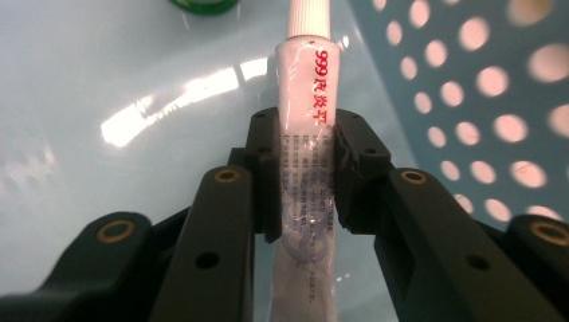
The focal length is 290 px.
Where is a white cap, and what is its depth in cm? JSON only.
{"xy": [309, 14], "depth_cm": 8.5}
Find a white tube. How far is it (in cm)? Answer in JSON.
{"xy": [306, 54], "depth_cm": 8.3}
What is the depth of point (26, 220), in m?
0.118
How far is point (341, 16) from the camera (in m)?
0.132
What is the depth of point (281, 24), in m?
0.128
